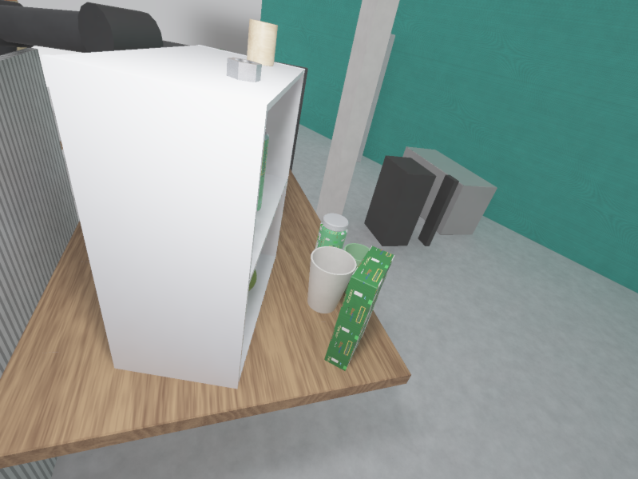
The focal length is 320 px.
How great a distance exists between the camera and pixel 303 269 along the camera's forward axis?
751mm

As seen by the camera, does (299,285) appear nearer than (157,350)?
No

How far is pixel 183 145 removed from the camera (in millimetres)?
289

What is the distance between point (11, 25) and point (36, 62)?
0.189 metres

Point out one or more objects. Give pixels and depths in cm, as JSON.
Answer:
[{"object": "box", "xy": [358, 306], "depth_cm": 47.1}, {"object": "cup", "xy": [326, 282], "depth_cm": 59.0}, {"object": "nut", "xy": [243, 69], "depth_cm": 33.6}, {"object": "cylinder", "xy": [262, 42], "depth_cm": 46.7}]

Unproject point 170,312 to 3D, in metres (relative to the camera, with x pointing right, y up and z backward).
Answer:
(-0.185, -0.091, -0.403)

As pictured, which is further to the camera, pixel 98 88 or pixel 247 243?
pixel 247 243

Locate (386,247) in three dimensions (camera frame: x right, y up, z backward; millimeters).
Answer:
(486, -57, -2303)

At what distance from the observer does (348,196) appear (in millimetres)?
2914

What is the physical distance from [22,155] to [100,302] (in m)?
0.647

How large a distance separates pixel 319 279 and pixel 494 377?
1361 mm

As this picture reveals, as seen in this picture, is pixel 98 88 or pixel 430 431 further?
pixel 430 431

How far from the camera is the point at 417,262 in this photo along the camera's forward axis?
221.5 cm

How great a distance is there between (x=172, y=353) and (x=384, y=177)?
2015 mm

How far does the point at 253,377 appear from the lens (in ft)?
1.646

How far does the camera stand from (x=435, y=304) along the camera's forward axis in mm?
1879

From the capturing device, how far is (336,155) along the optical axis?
6.981ft

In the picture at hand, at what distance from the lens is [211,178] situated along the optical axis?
0.998ft
